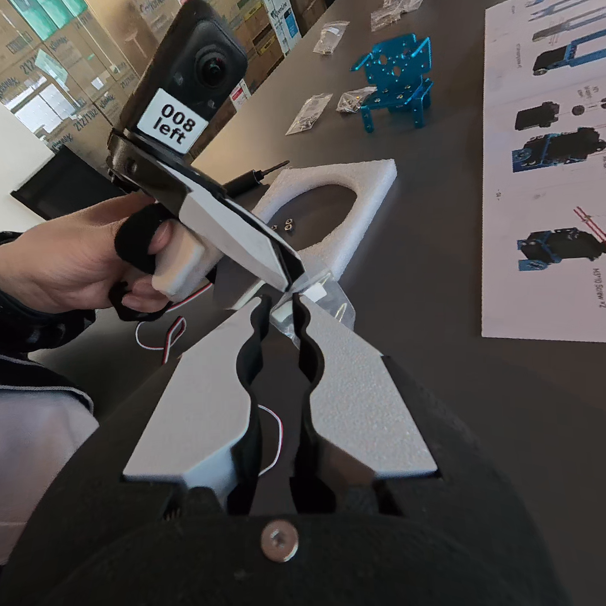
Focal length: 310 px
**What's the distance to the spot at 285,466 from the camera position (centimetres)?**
15.8 cm

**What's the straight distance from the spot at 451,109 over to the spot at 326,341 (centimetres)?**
28.6 cm

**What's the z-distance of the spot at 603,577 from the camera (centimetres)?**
10.0 cm

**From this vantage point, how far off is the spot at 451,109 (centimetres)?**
29.0 cm

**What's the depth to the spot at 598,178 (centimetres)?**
19.1 cm

